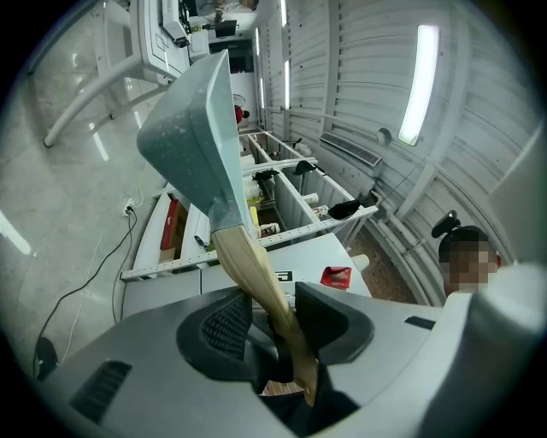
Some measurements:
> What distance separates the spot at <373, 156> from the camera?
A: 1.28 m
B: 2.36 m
A
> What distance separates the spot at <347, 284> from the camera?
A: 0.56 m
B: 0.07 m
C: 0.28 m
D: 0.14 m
A
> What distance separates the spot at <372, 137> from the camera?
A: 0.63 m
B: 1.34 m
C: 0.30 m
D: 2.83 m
B
